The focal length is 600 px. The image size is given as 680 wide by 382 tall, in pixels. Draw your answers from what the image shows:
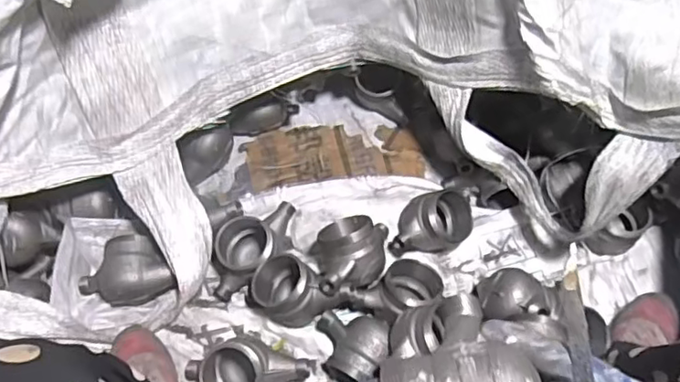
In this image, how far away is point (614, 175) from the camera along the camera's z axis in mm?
752

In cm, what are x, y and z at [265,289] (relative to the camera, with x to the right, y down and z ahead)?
(-10.1, 13.3, 82.1)

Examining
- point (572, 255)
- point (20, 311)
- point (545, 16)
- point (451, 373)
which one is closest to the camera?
point (451, 373)

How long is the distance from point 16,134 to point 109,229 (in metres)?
0.188

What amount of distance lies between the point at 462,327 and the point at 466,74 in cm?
52.6

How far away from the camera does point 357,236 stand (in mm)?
810

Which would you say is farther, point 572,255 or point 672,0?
point 572,255

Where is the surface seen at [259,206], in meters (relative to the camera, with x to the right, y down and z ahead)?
(-0.124, 0.024, 0.926)

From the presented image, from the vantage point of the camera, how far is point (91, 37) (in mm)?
783

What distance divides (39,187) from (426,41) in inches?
21.70

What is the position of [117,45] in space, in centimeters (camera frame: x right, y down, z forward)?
(-29.2, -19.1, 79.4)

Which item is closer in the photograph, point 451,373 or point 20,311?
point 451,373

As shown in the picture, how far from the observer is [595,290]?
2.870 feet

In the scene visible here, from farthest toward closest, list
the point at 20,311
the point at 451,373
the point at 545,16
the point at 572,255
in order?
the point at 572,255 → the point at 20,311 → the point at 545,16 → the point at 451,373

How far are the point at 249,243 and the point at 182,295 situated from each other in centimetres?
12.5

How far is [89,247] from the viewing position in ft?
2.886

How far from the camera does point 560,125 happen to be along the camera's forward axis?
2.837ft

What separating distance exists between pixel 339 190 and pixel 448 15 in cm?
30.5

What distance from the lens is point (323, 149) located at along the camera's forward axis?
3.251ft

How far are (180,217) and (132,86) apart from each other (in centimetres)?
18.7

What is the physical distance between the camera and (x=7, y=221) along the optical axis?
80.7 centimetres

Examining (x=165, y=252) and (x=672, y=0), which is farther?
(x=165, y=252)

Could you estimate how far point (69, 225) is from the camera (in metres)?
0.850
